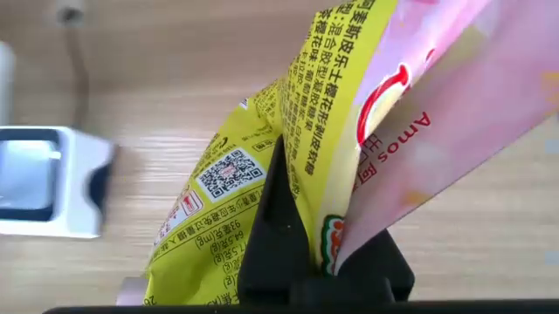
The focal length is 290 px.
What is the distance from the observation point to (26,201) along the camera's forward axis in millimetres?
281

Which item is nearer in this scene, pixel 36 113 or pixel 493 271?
pixel 493 271

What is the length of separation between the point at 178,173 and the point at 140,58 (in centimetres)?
16.4

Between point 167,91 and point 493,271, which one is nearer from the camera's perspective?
point 493,271

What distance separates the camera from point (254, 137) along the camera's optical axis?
117 mm

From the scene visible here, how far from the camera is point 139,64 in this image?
36.4 cm

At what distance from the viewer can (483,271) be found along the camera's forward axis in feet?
0.880

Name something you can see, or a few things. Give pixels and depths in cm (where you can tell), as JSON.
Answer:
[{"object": "snack packet", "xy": [350, 131]}, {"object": "scanner", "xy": [48, 182], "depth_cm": 28.0}]

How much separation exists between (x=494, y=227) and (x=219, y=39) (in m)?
0.364

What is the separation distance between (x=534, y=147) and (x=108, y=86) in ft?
1.599

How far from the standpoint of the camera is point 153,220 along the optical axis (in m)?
0.320

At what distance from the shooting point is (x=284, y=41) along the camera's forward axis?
343 mm

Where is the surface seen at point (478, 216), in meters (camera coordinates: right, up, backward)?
(0.199, -0.059, -0.279)

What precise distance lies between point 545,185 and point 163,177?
39.6 centimetres

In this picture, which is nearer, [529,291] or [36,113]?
[529,291]

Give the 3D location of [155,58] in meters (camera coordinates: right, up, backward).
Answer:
(-0.153, 0.126, -0.363)

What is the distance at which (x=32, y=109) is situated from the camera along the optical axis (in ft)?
1.222

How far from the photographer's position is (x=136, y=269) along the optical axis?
1.018 ft
